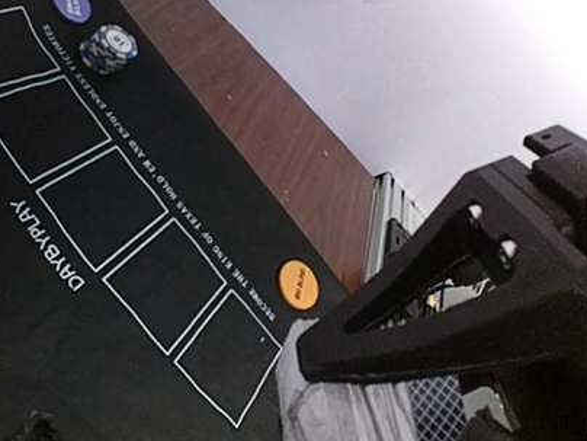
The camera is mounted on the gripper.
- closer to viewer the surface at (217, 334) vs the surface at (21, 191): surface at (21, 191)
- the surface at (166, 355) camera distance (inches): 12.9
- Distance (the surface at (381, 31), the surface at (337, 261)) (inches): 13.5
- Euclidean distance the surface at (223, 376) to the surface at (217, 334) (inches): 1.3
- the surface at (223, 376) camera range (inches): 14.1
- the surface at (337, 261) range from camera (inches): 22.1
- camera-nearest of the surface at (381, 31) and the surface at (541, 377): surface at (541, 377)
